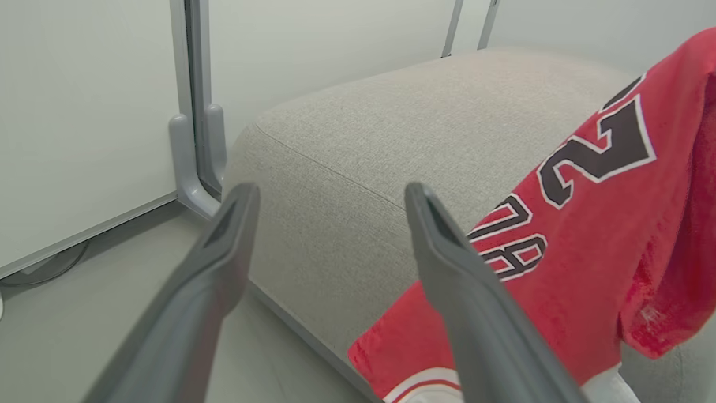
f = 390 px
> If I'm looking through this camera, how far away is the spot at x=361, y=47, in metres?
About 1.042 m.
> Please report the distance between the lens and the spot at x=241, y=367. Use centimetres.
About 58.0 cm.
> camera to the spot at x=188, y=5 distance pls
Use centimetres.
About 61.5 cm.
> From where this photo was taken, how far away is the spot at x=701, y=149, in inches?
About 6.6 in.
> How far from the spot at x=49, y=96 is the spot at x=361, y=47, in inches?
About 29.6 in.
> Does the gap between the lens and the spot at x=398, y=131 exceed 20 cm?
Yes.
